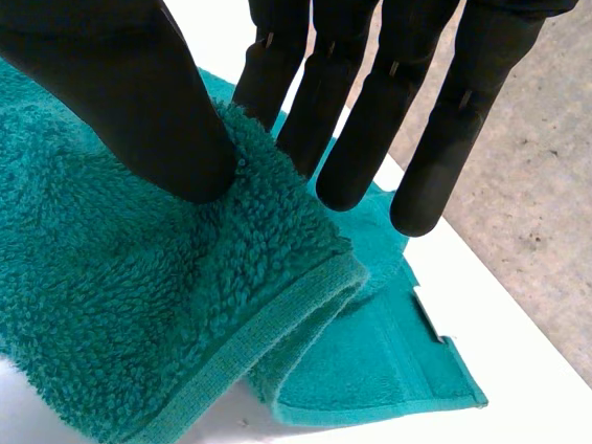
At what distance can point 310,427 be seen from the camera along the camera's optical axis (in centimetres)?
19.9

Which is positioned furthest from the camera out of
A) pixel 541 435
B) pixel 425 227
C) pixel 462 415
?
pixel 541 435

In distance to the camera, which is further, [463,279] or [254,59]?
[463,279]

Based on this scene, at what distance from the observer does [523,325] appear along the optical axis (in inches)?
21.00

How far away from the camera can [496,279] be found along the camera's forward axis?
1.950ft

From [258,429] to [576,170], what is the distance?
54.3 centimetres

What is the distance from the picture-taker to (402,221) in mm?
125

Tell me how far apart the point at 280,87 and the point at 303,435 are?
157 mm

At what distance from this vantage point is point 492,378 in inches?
14.44

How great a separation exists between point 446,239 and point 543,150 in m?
0.175

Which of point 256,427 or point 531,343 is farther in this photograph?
point 531,343

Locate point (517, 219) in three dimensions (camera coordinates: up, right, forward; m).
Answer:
(0.004, 0.309, 0.580)

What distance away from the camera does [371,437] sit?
22.2cm

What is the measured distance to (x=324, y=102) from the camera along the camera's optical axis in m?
0.138

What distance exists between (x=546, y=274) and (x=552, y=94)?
24.0cm

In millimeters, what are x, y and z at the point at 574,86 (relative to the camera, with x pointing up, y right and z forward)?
(174, 358, 532)

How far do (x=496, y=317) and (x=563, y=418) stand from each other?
11.7cm

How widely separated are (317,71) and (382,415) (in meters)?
0.191

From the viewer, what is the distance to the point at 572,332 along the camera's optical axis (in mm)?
546

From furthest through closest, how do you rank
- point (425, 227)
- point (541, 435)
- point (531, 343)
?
point (531, 343) → point (541, 435) → point (425, 227)

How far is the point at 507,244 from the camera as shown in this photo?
58.8cm

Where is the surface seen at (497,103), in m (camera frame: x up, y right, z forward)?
(0.168, 0.285, 0.587)

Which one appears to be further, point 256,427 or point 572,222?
point 572,222
